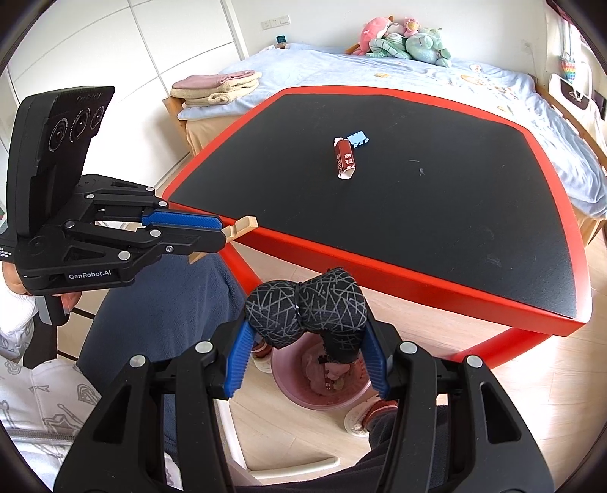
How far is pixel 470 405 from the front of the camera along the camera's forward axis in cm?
4.3

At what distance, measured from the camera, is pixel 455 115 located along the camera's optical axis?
1.211 feet

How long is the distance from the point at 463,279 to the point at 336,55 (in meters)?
1.484

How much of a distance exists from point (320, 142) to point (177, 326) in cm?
34.5

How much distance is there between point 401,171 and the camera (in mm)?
290

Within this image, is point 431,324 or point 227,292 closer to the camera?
point 227,292

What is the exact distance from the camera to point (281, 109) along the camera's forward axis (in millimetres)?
493

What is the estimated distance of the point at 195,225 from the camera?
15.3cm

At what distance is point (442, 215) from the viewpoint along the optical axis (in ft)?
0.771

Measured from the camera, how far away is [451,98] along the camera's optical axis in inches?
21.92

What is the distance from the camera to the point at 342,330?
9.4cm

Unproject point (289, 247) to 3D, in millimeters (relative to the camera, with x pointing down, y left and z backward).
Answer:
(2, 16, -263)

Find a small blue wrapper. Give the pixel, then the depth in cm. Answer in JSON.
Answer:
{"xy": [357, 139], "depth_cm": 33.7}

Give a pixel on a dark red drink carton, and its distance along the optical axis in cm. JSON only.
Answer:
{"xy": [344, 158], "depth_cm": 30.2}

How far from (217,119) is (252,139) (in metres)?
0.588

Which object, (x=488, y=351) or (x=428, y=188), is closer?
(x=428, y=188)

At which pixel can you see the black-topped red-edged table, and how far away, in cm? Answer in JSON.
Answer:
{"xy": [379, 243], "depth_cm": 23.2}

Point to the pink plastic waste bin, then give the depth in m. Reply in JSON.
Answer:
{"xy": [323, 394], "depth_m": 0.519}

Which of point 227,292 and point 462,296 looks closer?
point 462,296

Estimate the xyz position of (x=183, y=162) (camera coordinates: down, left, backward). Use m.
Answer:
(-0.613, 0.876, -1.473)

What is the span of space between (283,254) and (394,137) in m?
0.269
